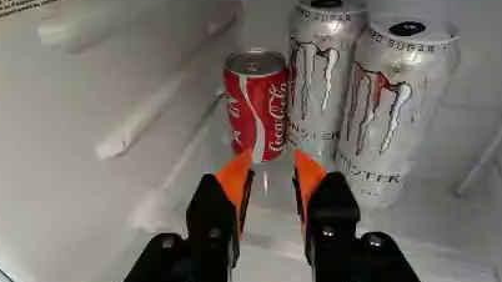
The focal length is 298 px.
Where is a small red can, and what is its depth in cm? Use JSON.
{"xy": [257, 105], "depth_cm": 25.7}
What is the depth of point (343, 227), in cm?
13.0
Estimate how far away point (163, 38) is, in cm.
25.3
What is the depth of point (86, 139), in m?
0.192
